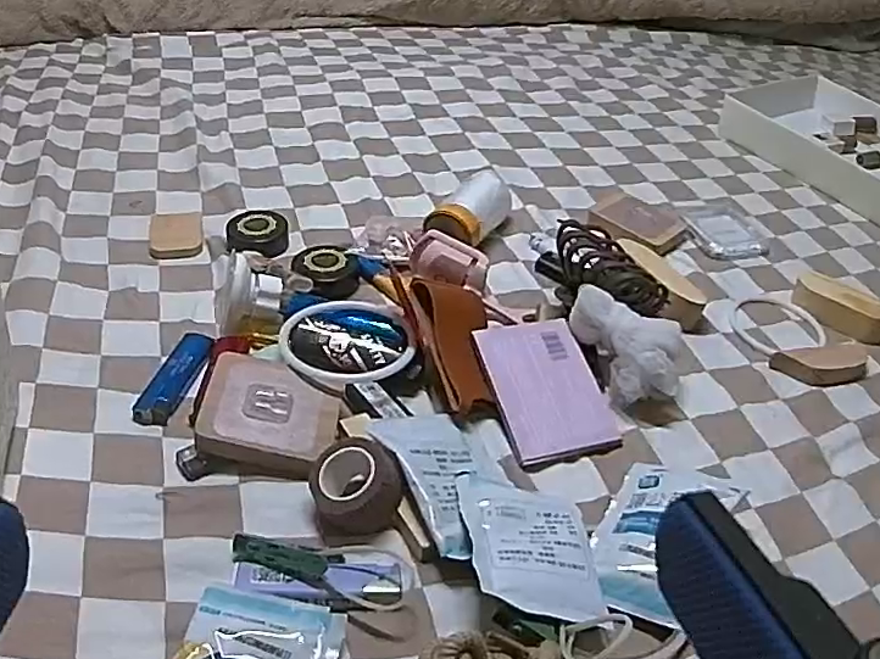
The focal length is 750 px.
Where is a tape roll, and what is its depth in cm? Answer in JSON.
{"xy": [352, 481], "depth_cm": 36.2}
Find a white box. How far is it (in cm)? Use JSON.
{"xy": [874, 195], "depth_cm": 61.9}
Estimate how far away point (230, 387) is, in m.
0.41
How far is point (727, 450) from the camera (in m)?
0.39
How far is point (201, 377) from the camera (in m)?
0.46
